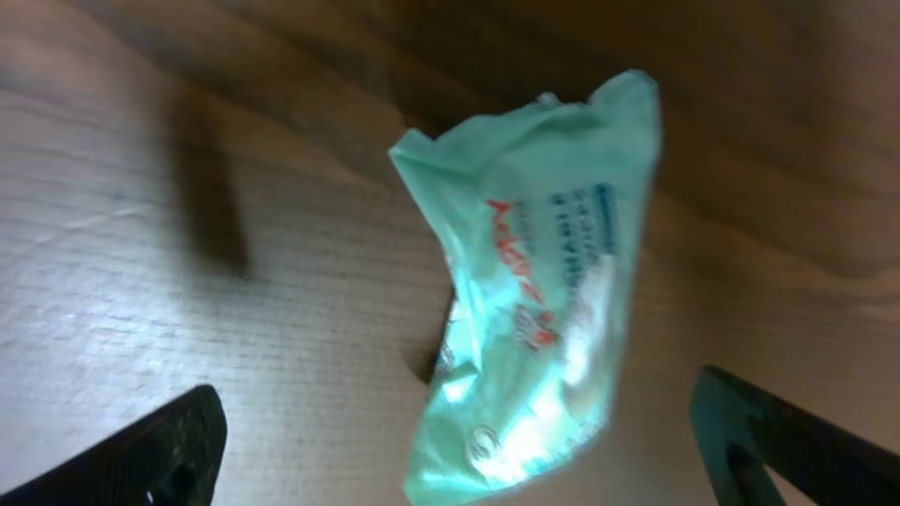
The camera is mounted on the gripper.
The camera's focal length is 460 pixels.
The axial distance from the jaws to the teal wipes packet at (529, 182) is 2.7 cm.
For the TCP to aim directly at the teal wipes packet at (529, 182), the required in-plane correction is 1.9 cm to the right and 4.3 cm up.
